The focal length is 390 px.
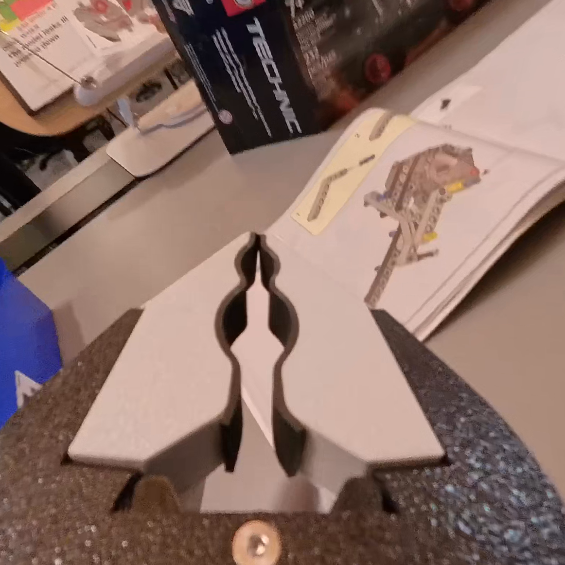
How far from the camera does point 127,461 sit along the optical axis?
63 millimetres

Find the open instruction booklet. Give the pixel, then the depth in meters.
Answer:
(475, 175), 0.190 meters

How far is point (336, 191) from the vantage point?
24.3 cm

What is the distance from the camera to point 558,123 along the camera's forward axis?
22.5 cm

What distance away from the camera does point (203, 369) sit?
80 mm

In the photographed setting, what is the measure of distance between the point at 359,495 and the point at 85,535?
0.04 metres

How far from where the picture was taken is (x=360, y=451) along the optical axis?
67mm

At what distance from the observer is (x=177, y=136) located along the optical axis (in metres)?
0.43

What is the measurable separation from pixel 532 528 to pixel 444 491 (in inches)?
0.46

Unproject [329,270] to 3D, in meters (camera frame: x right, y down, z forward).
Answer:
(0.025, -0.007, 0.220)

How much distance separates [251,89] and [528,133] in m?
0.19

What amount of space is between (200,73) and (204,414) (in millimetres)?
304

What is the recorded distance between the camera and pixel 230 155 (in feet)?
1.18

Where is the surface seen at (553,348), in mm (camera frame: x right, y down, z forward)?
(103, 25, 157)

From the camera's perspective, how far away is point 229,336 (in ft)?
0.33
